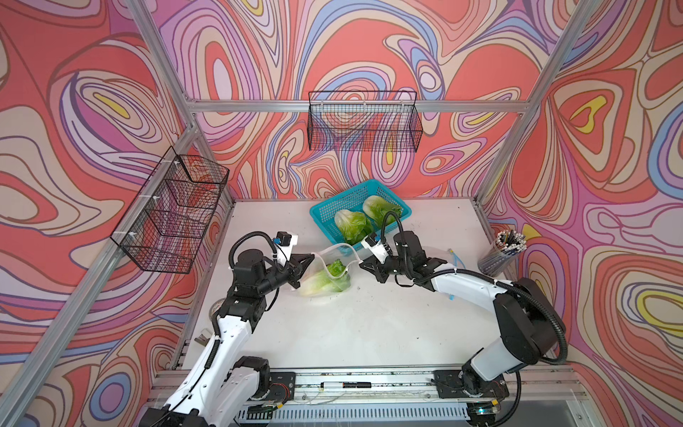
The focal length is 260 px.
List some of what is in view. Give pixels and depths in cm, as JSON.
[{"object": "aluminium frame", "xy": [195, 127], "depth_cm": 93.7}]
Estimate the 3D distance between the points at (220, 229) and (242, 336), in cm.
76.5
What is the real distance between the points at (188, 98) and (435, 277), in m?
0.962
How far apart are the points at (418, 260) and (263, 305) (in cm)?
41.0
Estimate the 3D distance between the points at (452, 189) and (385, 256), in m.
0.654
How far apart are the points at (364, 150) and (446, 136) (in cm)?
32.7
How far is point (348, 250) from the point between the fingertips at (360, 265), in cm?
6.3
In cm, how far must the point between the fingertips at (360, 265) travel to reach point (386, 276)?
10.4
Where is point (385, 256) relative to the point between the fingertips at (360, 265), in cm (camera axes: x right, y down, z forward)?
7.1, -4.0, -7.8
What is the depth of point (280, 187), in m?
1.210
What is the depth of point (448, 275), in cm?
60.4
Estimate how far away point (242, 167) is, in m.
1.122
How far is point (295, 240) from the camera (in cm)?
66.7
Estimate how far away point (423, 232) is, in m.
1.115
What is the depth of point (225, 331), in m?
0.514
